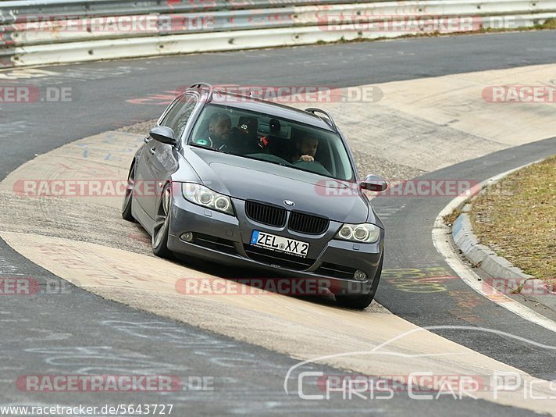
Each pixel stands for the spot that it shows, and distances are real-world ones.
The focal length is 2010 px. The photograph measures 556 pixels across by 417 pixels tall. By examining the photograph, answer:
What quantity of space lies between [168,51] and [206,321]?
36.4m

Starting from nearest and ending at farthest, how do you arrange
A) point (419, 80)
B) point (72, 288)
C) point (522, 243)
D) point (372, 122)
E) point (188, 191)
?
point (72, 288) → point (188, 191) → point (522, 243) → point (372, 122) → point (419, 80)

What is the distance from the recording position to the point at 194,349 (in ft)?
40.5

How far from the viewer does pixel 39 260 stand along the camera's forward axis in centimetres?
1664

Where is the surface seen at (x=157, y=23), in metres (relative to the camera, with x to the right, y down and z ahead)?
(-2.96, -4.52, 49.31)

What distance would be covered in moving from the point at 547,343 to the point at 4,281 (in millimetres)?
4876

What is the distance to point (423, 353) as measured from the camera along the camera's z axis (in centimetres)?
1473

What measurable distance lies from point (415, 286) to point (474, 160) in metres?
16.0

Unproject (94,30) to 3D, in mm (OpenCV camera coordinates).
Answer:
(-4270, -4161, 46933)

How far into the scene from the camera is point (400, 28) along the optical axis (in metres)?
59.1

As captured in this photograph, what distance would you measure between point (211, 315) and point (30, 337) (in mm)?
2375

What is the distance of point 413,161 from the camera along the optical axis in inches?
1420

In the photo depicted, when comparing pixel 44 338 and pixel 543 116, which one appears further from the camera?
pixel 543 116

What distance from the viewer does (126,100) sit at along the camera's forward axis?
38.8 m

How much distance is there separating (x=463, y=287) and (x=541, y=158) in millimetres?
15315

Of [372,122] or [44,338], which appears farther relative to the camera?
[372,122]

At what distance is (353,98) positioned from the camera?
4206 cm

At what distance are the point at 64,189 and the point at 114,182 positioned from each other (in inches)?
105

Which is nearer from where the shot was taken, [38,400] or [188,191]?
[38,400]

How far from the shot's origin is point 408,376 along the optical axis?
12446 mm

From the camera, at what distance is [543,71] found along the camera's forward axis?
163 feet

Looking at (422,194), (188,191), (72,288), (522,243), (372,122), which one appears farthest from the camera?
(372,122)

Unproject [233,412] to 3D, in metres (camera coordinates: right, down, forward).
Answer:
(-0.22, 1.04, 10.23)
